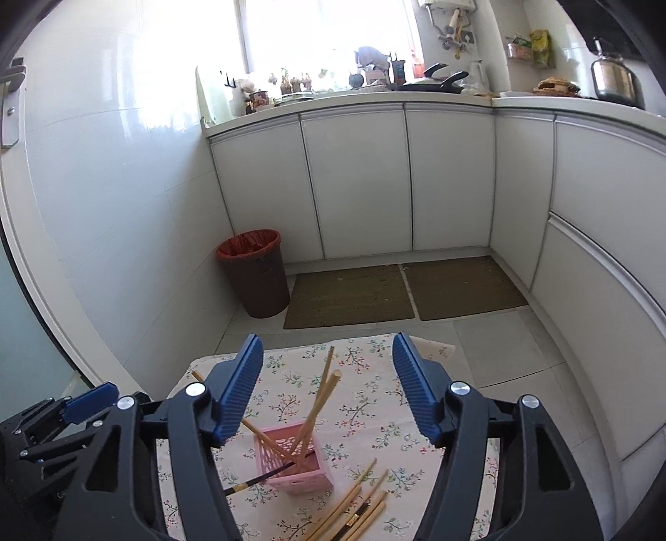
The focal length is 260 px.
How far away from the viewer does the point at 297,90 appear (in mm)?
1247

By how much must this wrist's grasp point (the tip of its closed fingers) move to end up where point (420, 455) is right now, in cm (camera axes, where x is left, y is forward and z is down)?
(-13.2, 16.0, 22.6)

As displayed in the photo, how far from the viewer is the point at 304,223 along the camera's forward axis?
1.10 meters

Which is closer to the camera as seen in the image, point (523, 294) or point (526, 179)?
point (526, 179)

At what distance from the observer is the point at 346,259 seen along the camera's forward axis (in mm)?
1210

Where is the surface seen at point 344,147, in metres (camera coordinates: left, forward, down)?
(-0.058, 0.908, -0.491)

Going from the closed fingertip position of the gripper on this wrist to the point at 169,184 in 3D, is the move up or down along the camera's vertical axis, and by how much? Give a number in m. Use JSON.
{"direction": "up", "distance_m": 0.333}

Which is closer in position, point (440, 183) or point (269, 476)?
point (269, 476)

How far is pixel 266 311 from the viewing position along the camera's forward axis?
102.4cm

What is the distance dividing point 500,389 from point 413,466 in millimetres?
487

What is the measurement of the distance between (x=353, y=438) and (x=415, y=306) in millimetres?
695

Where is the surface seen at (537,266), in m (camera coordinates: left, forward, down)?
(-0.751, 0.702, -0.029)

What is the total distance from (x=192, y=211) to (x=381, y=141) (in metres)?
0.76

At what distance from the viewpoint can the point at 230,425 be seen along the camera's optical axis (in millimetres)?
72

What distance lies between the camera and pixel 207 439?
0.06m

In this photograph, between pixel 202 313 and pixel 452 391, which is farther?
pixel 202 313

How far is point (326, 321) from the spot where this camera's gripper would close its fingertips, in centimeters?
84.6

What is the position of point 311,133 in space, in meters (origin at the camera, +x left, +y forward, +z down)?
(0.067, 0.885, -0.545)

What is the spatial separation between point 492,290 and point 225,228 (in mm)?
1195

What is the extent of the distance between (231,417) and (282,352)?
1.438ft

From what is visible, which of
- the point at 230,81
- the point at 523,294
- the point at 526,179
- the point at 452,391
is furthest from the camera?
the point at 230,81

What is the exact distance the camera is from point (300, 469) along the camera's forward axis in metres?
0.26

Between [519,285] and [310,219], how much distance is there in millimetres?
967

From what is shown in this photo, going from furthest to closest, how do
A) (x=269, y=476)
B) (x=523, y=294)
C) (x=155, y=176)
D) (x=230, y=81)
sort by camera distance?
(x=230, y=81)
(x=523, y=294)
(x=155, y=176)
(x=269, y=476)

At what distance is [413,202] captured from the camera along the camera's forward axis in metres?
1.01

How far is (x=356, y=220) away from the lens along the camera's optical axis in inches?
42.41

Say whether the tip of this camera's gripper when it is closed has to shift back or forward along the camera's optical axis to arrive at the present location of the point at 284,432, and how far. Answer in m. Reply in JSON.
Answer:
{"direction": "forward", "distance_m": 0.147}
